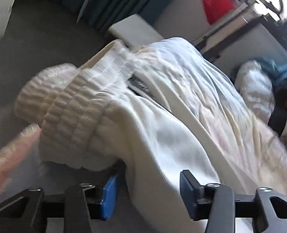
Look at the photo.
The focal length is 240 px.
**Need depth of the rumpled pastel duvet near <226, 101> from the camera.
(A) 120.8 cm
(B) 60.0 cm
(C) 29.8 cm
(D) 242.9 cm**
(B) 60.0 cm

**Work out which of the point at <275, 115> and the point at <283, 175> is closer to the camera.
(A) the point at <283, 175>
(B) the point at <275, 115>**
(A) the point at <283, 175>

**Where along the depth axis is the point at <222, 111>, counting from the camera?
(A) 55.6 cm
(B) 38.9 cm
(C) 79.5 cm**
(A) 55.6 cm

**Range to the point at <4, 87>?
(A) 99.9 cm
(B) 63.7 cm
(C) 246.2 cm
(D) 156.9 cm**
(A) 99.9 cm

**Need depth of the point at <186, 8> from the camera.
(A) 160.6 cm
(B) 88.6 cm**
(A) 160.6 cm

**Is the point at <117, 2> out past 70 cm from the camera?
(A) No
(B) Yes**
(B) Yes

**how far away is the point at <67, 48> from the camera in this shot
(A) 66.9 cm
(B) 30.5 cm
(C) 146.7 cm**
(C) 146.7 cm

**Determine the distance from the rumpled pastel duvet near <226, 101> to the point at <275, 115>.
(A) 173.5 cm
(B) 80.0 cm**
(B) 80.0 cm

